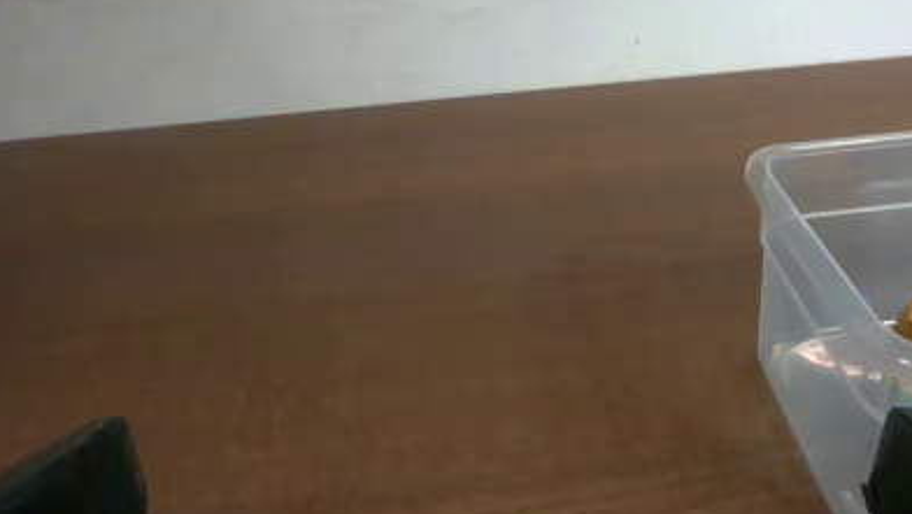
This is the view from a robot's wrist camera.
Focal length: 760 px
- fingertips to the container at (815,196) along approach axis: 21.1 cm
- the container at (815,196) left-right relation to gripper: right
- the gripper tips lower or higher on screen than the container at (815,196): lower
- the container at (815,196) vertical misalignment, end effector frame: down: 7.1 cm
